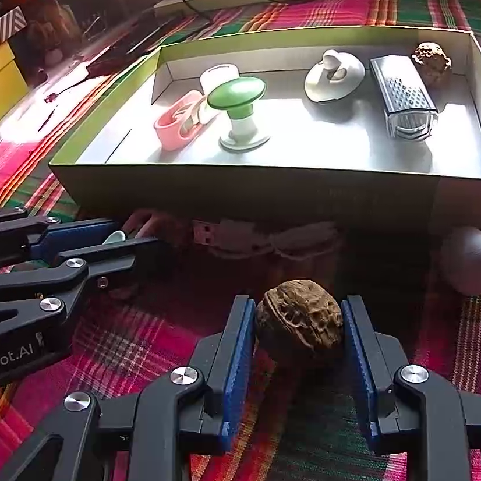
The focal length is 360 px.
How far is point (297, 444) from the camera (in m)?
0.103
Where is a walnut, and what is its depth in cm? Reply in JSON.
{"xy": [300, 322], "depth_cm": 10.6}
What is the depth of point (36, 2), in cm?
39.3
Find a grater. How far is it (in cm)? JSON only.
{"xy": [405, 104], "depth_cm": 17.0}
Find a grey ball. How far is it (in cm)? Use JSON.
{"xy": [470, 261], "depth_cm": 11.3}
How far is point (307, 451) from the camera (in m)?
0.101
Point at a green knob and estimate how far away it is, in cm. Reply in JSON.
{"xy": [237, 110], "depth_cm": 18.9}
